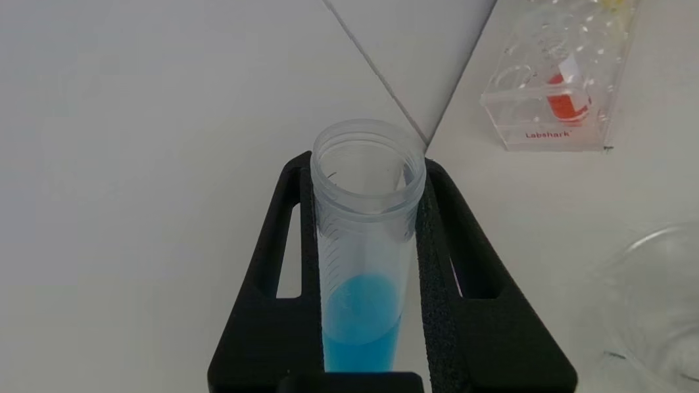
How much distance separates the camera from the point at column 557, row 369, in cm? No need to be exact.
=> around 7 cm
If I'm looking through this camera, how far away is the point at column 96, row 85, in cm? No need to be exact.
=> around 26 cm
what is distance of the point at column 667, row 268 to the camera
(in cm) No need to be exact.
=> around 30 cm
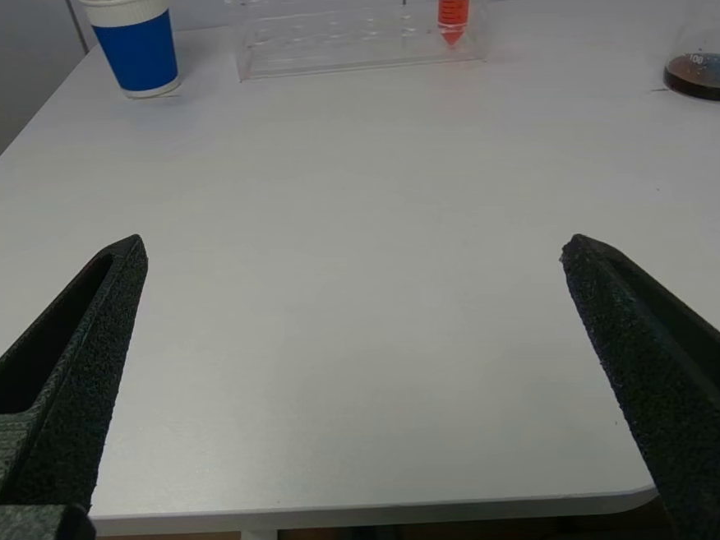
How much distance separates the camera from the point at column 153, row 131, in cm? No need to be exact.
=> around 45 cm
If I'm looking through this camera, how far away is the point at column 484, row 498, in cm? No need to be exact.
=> around 21 cm
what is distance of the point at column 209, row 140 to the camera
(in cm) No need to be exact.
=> around 43 cm
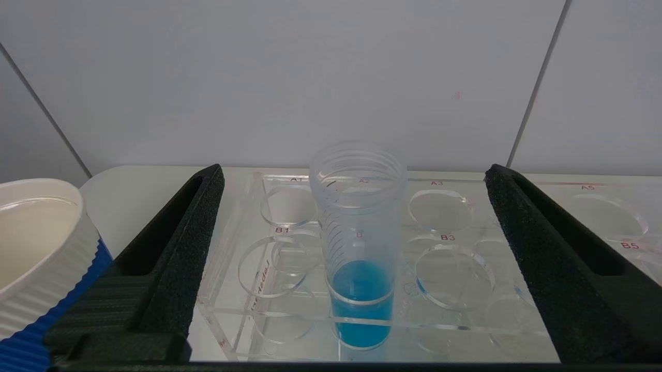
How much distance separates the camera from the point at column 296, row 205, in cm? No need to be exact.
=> around 28 cm
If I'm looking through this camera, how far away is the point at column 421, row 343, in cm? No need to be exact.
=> around 19 cm
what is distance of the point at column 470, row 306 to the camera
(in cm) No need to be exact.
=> around 20 cm
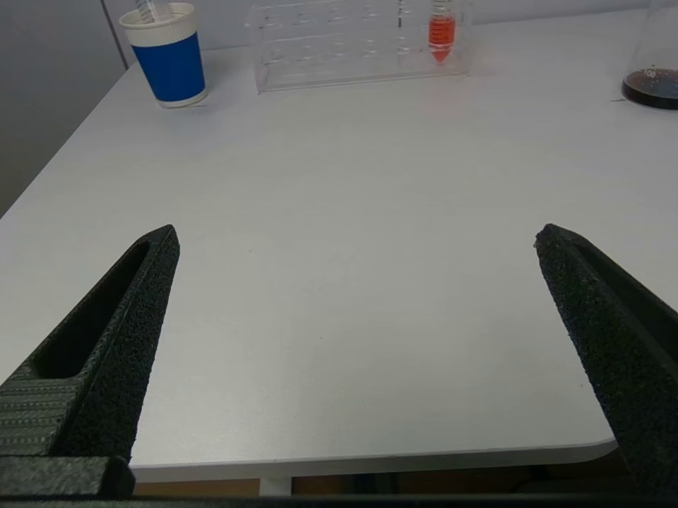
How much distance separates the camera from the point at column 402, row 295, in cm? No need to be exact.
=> around 28 cm
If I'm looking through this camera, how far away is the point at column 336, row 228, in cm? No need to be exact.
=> around 33 cm
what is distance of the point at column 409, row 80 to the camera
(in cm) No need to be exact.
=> around 52 cm
